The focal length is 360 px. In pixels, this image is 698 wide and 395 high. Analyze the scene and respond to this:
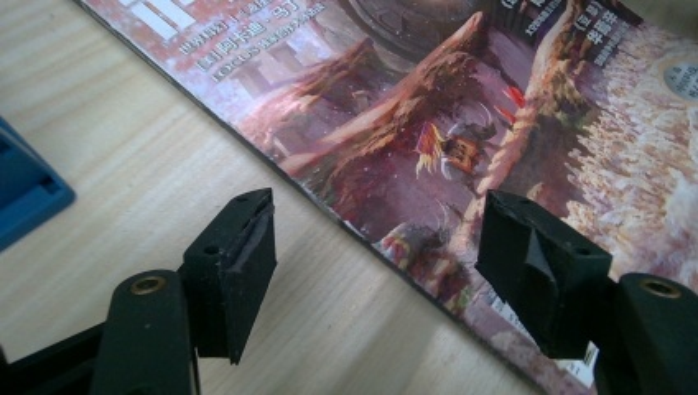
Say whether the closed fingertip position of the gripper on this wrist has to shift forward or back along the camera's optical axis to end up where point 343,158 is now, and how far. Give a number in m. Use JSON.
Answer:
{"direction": "forward", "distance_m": 0.023}

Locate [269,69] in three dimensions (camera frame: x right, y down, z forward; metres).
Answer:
(-0.033, -0.053, 0.148)

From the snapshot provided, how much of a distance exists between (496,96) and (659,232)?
0.284 ft

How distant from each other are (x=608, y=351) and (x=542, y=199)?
0.089 meters

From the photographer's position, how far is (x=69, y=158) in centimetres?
12.1

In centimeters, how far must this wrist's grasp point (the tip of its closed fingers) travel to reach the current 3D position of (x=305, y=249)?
2.7

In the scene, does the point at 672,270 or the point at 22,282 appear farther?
the point at 672,270

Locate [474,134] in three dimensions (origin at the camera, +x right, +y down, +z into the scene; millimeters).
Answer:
(54, -27, 152)

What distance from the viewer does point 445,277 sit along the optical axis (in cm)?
12.4

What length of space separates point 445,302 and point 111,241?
110 millimetres

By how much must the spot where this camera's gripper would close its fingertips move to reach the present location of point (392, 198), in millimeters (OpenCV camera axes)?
(7, -7, 20)

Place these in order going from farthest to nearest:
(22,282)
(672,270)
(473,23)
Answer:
(473,23)
(672,270)
(22,282)

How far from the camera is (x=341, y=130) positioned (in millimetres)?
142

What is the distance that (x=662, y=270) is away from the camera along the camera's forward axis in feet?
0.452

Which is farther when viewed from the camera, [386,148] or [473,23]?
[473,23]

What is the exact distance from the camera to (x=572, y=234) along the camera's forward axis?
0.239 ft

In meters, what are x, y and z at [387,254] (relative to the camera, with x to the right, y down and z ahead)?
(0.014, 0.020, 0.125)

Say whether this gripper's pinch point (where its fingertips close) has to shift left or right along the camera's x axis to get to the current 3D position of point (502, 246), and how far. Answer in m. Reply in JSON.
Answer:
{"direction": "right", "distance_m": 0.027}

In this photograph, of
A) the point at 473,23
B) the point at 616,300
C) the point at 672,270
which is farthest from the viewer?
the point at 473,23

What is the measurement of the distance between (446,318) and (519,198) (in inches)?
1.99

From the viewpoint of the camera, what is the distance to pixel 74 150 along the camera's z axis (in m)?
0.122

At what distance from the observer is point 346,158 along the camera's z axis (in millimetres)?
137

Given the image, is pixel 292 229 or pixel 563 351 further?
pixel 292 229

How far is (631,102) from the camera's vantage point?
0.173m

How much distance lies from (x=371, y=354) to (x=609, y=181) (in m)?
0.126

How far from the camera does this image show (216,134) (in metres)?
0.133

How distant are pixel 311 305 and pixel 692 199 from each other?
0.554 ft
